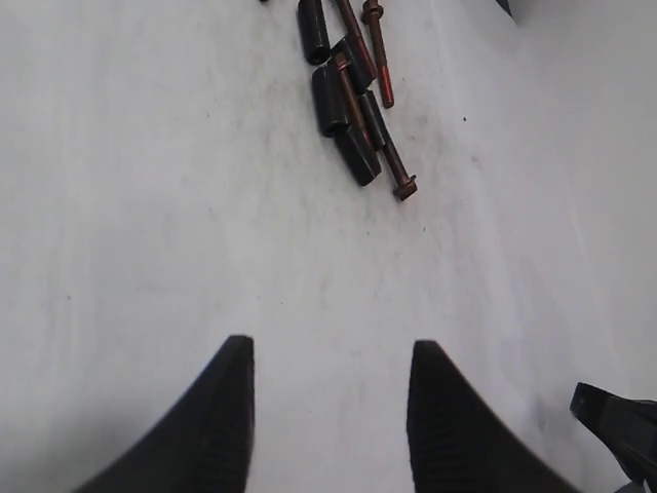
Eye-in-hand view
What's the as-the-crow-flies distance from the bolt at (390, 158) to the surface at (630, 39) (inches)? Approximately 19 in.
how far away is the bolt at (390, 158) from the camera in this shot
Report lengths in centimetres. Estimated at 31 cm.
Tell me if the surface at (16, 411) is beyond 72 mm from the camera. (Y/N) Y
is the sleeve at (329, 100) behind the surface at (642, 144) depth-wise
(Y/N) N
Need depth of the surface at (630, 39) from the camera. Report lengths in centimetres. Around 61 cm.
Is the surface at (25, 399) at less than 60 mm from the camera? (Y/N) N
